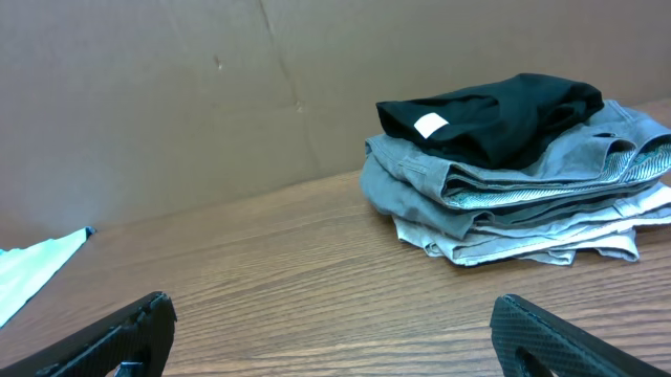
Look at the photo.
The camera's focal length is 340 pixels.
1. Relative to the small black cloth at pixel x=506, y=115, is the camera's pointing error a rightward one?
no
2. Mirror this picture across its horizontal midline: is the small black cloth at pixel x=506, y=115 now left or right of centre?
right
